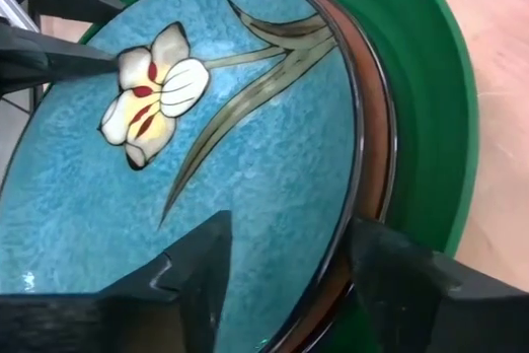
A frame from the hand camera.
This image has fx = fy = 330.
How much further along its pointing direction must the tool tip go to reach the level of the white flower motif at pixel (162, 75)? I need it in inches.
3.7

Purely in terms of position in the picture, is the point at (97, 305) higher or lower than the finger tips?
lower

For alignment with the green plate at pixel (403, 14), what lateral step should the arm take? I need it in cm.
right by 4.4

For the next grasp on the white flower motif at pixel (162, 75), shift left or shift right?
left

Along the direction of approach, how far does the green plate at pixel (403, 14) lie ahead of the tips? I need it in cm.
5.1

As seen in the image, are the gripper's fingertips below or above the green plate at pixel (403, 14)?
below

